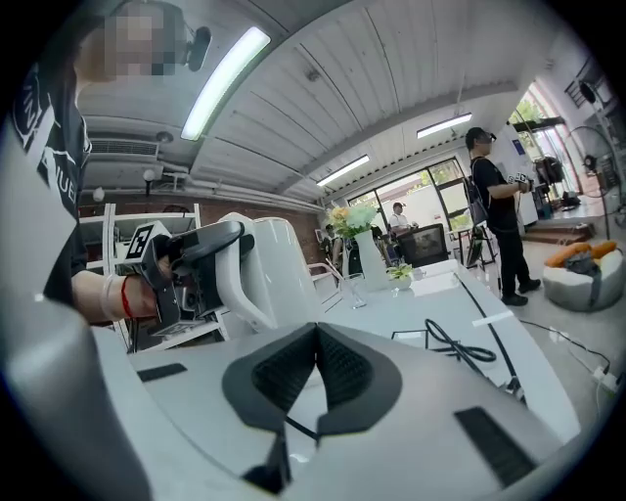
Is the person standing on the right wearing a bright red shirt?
No, that person is wearing a dark shirt.
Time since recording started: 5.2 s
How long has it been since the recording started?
It has been 5.2 seconds since the recording started.
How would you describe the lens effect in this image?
Wide fisheye distortion with dark corners.
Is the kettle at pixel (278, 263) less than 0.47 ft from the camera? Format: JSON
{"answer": false}
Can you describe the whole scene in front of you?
You are looking over a white table in a bright indoor room, with dark gripper jaws in the foreground and a white pitcher-like object held by another gripper on the left. A vase of flowers and a black cable are on the table. Several people are around the room, including one in dark clothes and a cap standing on the right.
